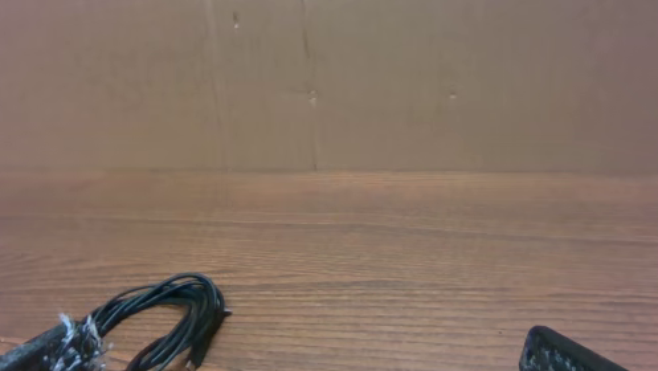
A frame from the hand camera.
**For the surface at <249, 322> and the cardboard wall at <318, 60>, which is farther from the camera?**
cardboard wall at <318, 60>

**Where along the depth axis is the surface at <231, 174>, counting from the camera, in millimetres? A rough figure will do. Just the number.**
674

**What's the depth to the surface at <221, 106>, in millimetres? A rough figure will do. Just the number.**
647

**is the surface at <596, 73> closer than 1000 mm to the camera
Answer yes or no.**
yes

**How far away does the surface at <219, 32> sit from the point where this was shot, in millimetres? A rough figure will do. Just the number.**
603

